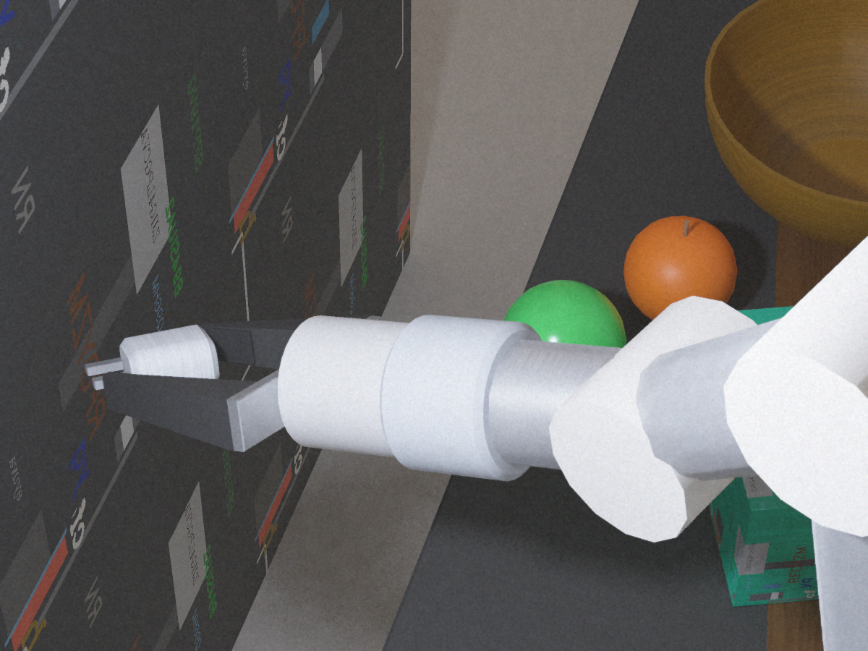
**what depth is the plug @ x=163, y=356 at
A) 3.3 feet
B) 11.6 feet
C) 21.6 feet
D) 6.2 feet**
A

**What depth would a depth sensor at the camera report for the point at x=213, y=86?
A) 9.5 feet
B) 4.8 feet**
B

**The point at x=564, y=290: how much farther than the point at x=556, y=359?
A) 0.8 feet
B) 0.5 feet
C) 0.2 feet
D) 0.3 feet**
A

